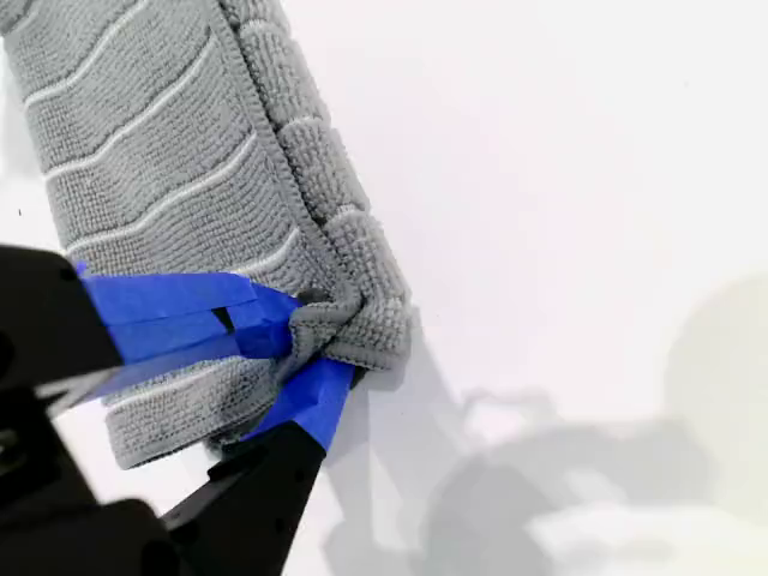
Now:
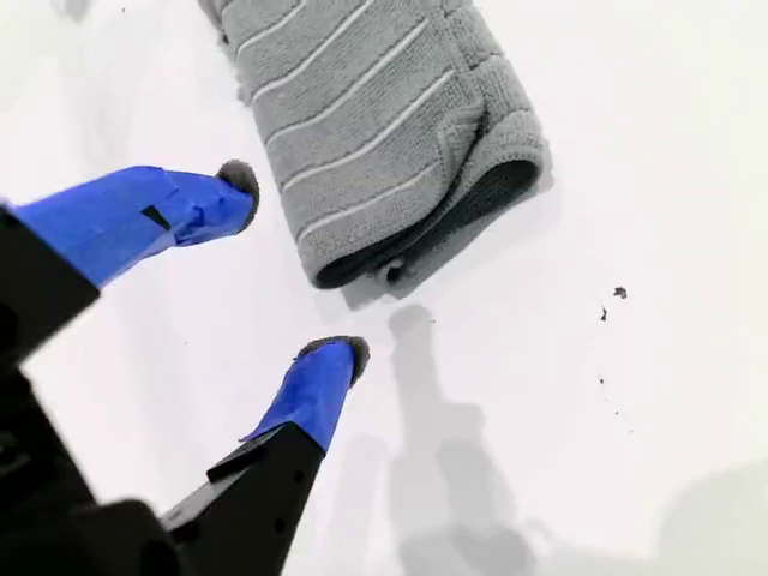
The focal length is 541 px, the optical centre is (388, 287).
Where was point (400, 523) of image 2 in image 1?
out of view
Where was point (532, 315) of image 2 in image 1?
out of view
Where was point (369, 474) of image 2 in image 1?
out of view
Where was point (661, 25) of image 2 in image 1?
out of view
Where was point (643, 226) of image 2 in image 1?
out of view
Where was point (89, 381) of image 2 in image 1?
out of view
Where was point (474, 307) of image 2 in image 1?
out of view
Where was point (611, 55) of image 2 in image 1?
out of view
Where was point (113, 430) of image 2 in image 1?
out of view
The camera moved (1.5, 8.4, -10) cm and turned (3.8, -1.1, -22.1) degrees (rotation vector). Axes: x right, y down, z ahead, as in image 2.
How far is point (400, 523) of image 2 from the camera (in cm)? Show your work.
In image 1: out of view, so can't triangulate
Depth by eye ≈ 19.9 cm
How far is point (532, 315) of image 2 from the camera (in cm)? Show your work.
In image 1: out of view, so can't triangulate
Depth by eye ≈ 18.4 cm
